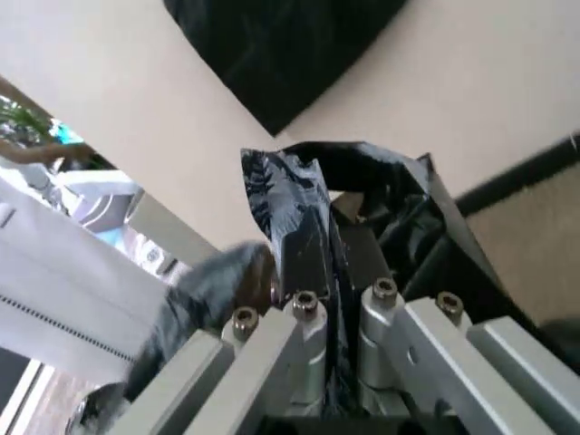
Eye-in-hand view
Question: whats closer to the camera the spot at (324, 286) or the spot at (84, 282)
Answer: The spot at (324, 286) is the nearer one.

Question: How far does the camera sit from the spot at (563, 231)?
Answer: Roughly 51 cm.

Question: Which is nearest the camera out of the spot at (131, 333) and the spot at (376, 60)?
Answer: Pretty sure it's the spot at (376, 60).

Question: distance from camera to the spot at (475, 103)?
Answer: Roughly 51 cm from the viewpoint.

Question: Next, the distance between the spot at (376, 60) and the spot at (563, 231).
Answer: 40 cm or so.

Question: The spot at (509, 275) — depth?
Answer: Roughly 55 cm from the viewpoint.

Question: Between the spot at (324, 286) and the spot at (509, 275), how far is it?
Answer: roughly 61 cm

